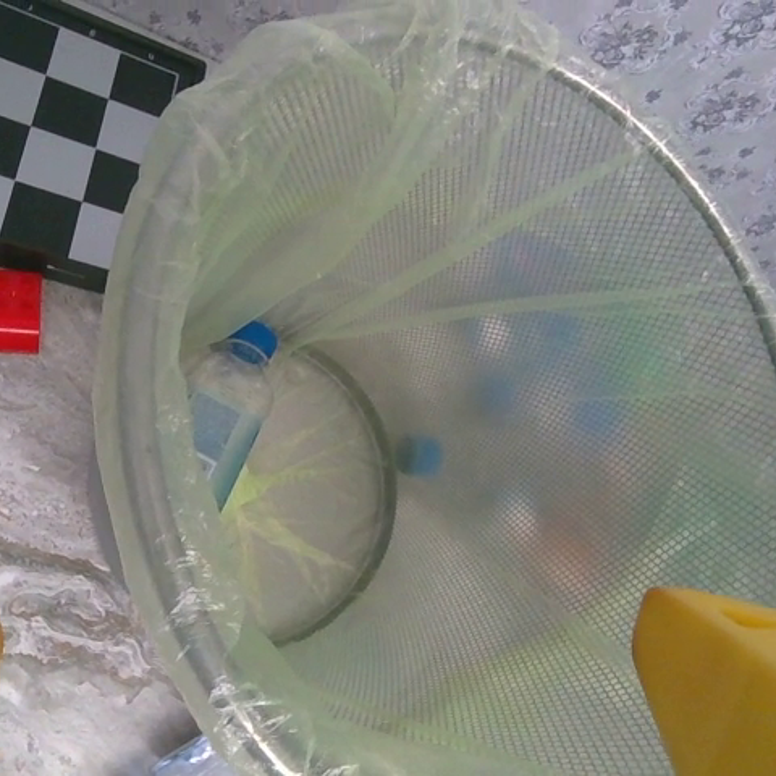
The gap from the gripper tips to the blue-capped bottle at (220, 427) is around 28.9 centimetres.
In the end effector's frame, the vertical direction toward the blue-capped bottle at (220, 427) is down.
